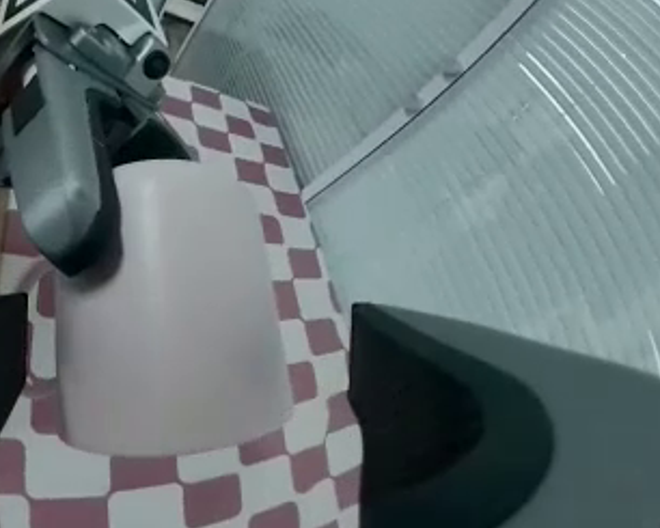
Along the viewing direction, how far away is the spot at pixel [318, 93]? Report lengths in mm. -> ~768 millimetres.
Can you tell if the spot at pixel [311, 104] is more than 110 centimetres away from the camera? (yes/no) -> No.
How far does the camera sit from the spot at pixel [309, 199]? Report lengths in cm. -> ~76.2 centimetres.
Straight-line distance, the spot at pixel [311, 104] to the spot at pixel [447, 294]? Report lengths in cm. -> ~53.1 centimetres.
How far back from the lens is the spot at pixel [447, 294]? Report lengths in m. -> ~0.627 metres.
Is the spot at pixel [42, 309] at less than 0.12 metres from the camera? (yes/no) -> No.
